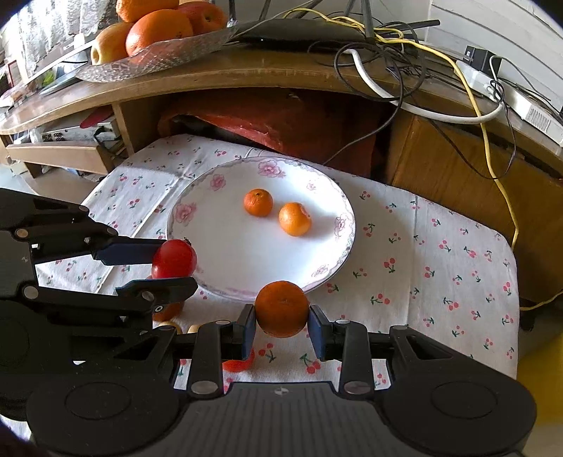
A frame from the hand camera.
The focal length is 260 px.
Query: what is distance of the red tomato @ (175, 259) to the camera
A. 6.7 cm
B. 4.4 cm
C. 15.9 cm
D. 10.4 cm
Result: C.
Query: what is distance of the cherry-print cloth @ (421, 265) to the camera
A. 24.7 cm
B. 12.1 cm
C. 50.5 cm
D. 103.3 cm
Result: A.
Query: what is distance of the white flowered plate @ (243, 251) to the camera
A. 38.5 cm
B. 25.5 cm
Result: B.
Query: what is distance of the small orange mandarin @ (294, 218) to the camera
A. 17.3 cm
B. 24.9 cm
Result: B.
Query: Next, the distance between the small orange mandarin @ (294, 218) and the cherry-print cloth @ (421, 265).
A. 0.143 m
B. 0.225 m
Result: A.
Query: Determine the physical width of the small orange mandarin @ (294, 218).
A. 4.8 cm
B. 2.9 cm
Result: B.
